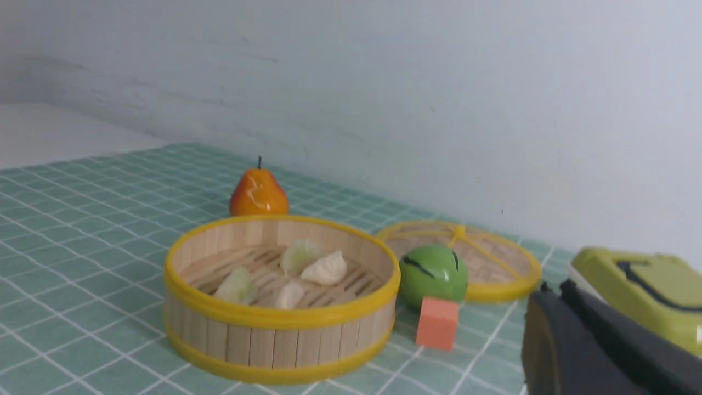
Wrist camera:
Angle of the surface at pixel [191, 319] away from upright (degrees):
2
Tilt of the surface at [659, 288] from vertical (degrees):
85
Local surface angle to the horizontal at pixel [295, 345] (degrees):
87
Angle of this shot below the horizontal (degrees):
19
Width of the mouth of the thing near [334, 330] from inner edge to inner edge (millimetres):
210
